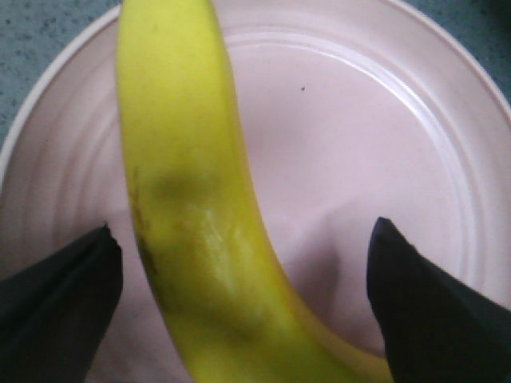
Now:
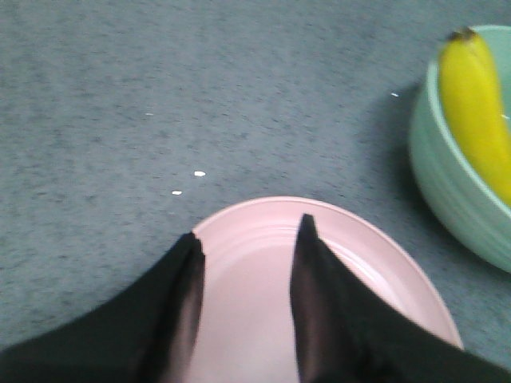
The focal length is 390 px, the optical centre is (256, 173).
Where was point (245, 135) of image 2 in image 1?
out of view
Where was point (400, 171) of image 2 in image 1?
out of view
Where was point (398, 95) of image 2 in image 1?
out of view
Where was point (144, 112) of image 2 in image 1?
out of view
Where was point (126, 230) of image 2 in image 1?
[26, 45]
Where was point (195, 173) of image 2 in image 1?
out of view
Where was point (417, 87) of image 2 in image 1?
out of view
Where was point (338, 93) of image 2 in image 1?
out of view
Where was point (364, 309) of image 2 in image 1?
on the gripper
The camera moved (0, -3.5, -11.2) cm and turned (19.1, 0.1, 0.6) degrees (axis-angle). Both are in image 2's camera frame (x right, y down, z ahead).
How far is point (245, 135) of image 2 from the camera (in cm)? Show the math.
Same point in image 1: out of view, so can't triangulate
Depth ≈ 33.2 cm
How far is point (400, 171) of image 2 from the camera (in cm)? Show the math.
Same point in image 1: out of view, so can't triangulate
Depth ≈ 33.9 cm
